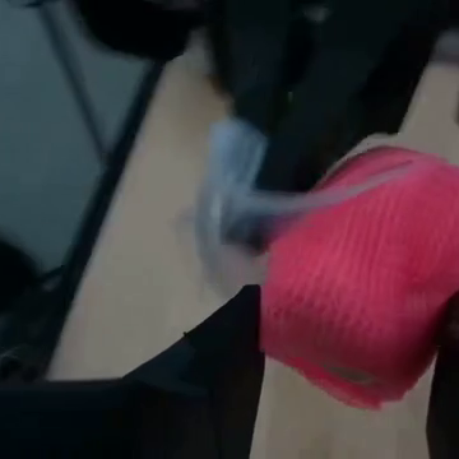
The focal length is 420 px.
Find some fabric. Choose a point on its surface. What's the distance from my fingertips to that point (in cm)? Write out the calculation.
Where the fingertips would meet: pixel (330, 303), depth ~ 10.9 cm
Fabric: pixel (375, 256), depth ~ 9.1 cm
Forward = object depth - fingertip depth = 9.1 - 10.9 = -1.8 cm
Right of the fingertips ~ 0.8 cm
Down from the fingertips ~ -1.3 cm
Distance = sqrt(forward**2 + right**2 + down**2) = sqrt((-1.8)**2 + 0.8**2 + (-1.3)**2) = 2.4 cm
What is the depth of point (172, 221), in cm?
35.1
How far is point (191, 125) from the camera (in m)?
0.40
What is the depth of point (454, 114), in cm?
39.8
